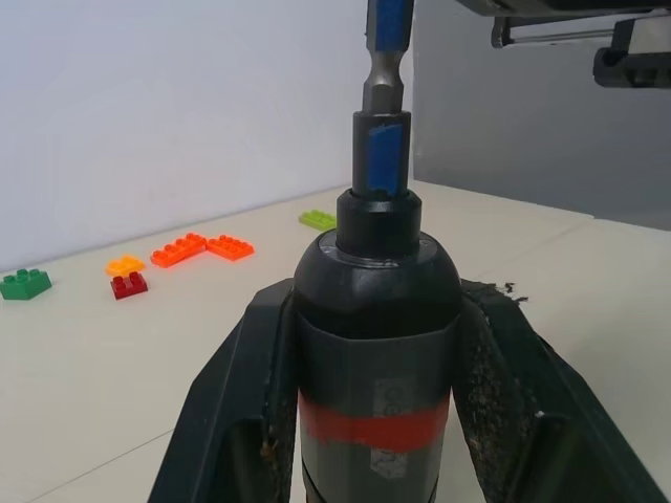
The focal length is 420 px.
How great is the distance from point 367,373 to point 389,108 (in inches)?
1.86

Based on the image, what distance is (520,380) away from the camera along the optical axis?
6.2 centimetres

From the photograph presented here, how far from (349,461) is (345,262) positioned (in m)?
0.042

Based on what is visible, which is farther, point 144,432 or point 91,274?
point 91,274

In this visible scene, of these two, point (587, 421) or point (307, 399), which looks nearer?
point (587, 421)

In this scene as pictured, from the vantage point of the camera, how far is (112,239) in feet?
1.818

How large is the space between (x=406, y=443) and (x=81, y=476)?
0.725 ft

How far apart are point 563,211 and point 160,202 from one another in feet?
1.840

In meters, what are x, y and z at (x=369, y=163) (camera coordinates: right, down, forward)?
(0.006, -0.016, 0.073)

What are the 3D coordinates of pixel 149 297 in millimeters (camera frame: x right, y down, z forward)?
(-186, 43, 414)

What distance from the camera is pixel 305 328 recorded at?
7.8cm

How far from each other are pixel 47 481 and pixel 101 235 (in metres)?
0.390

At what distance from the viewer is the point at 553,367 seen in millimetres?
64

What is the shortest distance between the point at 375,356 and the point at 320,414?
0.067ft

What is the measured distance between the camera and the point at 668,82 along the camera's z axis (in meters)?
0.114

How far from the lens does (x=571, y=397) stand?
62 mm

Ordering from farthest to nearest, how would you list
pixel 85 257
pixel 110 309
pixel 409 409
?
1. pixel 85 257
2. pixel 110 309
3. pixel 409 409

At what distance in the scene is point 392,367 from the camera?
0.244 ft

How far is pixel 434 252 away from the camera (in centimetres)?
7.9

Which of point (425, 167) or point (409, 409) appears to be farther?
point (425, 167)

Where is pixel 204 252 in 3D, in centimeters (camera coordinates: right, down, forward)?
(-16.1, -0.3, 51.2)

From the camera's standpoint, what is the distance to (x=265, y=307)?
3.12 inches

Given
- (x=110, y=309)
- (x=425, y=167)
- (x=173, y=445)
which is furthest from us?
(x=425, y=167)
